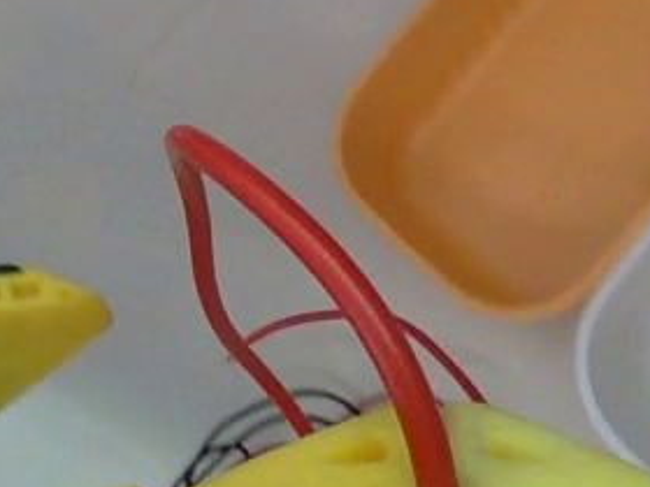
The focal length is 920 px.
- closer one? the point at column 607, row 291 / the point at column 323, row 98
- The point at column 607, row 291.
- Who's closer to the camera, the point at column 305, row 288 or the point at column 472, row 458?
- The point at column 472, row 458.
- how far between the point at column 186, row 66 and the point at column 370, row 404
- Around 0.257 metres.
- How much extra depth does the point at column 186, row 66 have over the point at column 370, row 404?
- Around 0.111 metres.
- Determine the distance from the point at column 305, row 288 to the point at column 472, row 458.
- Around 0.450 metres.
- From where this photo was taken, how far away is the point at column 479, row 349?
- Around 0.474 metres.
